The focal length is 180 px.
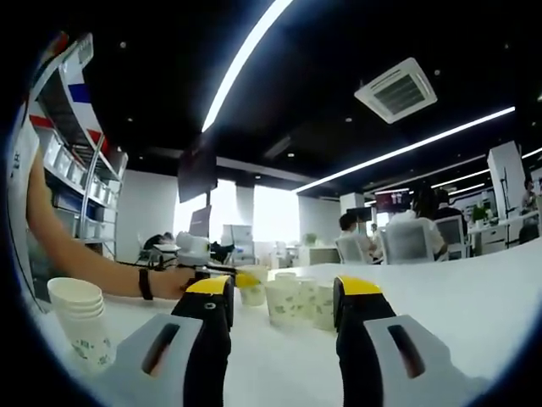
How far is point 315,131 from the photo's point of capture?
125.81 inches

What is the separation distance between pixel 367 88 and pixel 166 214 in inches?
196.76

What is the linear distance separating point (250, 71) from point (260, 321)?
2.481 meters

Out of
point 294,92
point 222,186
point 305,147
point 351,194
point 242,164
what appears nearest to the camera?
point 294,92

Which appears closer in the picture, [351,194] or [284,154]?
[284,154]

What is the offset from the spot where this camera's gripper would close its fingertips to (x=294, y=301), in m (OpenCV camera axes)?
(0.013, 0.136, 0.161)

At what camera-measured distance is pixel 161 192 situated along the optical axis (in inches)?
161.95

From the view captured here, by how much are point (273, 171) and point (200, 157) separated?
12.846ft

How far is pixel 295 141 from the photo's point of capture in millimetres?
3586

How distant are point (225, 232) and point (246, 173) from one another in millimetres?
1791

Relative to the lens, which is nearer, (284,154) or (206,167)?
(206,167)

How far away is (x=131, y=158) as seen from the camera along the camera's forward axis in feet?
11.261

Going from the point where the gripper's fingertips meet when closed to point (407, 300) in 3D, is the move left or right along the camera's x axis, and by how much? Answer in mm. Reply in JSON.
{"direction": "right", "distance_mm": 288}

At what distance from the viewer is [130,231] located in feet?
10.865

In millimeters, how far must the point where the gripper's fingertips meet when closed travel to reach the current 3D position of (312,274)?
762

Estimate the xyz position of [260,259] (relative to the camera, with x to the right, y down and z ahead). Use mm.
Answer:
(-585, 1798, 4952)

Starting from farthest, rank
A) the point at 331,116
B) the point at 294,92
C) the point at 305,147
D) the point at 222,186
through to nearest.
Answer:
the point at 222,186 > the point at 305,147 > the point at 331,116 > the point at 294,92

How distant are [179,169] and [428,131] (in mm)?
4096

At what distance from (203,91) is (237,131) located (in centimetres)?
120.8

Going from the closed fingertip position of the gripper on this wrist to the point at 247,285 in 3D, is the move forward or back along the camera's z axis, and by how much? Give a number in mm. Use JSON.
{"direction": "forward", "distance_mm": 186}

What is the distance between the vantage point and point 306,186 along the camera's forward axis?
18.544 feet

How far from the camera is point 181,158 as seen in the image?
3.877ft

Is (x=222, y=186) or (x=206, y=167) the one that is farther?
(x=222, y=186)

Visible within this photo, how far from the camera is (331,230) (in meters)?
6.600

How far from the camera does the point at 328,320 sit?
9.60 inches

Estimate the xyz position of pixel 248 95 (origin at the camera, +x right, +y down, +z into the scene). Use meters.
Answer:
(-0.478, -1.505, 2.345)

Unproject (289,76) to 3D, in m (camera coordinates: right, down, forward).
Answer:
(0.111, -1.574, 1.984)
